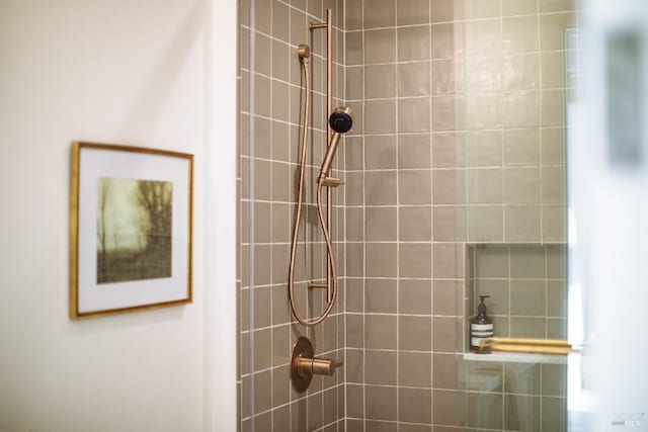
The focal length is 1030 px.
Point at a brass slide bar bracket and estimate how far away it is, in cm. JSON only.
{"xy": [328, 130], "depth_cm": 343.7}
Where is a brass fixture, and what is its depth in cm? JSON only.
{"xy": [321, 182], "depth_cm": 335.1}
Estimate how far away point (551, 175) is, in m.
2.79
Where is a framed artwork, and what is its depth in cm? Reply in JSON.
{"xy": [129, 230], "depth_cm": 261.8}
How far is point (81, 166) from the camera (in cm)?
247.7
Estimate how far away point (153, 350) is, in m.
2.72
